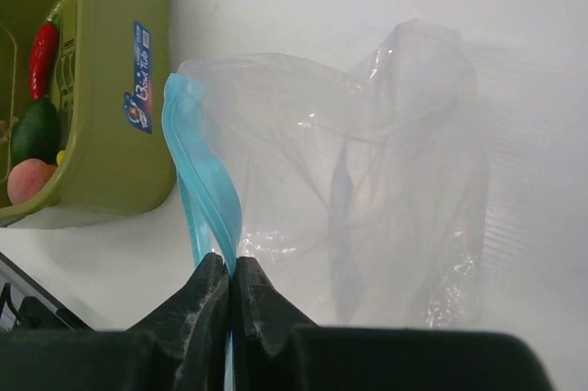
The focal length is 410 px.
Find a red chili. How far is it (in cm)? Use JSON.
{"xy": [43, 54], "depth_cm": 57.4}
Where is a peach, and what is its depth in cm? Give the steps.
Position in the image: (29, 181)
Opposite edges: (9, 197), (43, 162)
Span in the image = sqrt((43 - 9)**2 + (197 - 162)**2) = 49 px
Physical span ~ 5.5 cm
Distance from the camera = focal length * physical span / span in the image = 410 * 5.5 / 49 = 46.0 cm
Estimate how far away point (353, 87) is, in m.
0.383
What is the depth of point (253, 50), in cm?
44.5
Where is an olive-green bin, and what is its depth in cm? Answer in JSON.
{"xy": [110, 131], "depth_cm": 36.3}
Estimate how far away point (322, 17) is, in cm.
41.0
